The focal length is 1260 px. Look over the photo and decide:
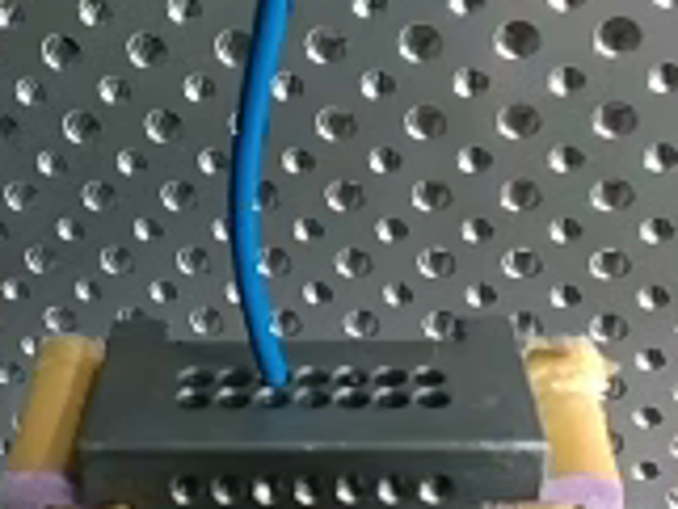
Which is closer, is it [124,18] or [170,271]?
[124,18]

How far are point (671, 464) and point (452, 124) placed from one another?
11.9 centimetres

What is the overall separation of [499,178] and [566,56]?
0.113 feet

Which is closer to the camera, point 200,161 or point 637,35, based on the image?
point 637,35

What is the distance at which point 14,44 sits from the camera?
0.278m

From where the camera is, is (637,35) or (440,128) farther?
(440,128)

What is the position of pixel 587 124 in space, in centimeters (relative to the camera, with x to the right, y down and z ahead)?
(5.3, -2.8, 27.3)

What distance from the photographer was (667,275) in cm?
29.7

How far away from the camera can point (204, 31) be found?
270 millimetres

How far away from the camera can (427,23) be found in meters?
0.262

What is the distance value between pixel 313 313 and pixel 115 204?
5.7 centimetres

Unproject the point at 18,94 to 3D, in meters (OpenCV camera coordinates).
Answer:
(-0.073, -0.037, 0.287)

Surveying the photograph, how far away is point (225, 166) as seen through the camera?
29.3cm

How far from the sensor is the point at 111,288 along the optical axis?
0.322 m

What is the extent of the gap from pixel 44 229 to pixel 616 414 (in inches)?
5.97

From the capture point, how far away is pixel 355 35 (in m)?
0.266

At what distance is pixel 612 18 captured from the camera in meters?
0.260

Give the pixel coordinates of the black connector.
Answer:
[309, 431]
